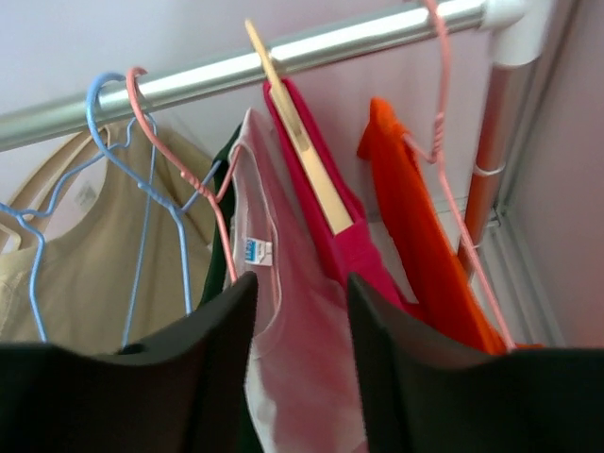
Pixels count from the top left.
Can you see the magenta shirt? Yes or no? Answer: yes
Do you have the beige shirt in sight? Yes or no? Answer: yes
